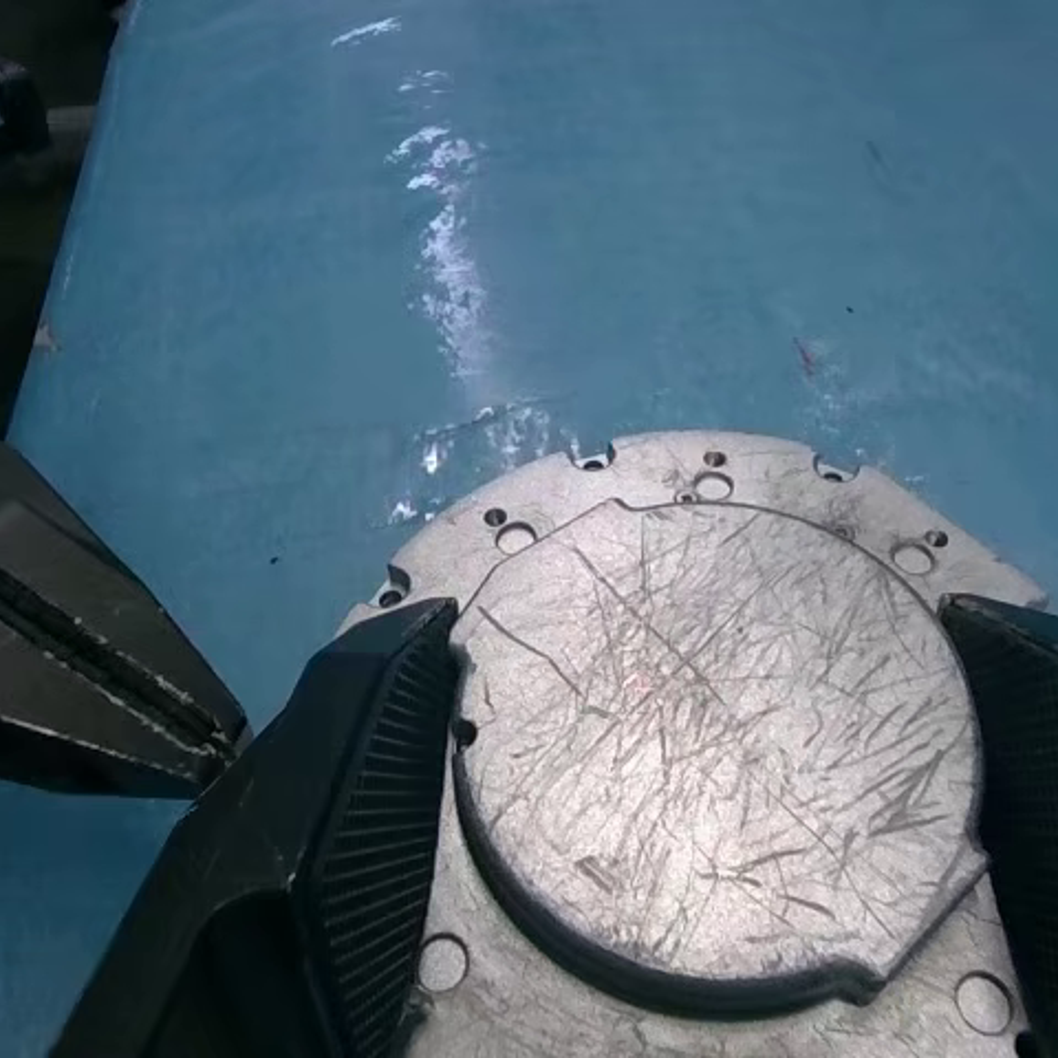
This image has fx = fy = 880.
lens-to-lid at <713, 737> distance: 0.09 m
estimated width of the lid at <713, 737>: 0.05 m
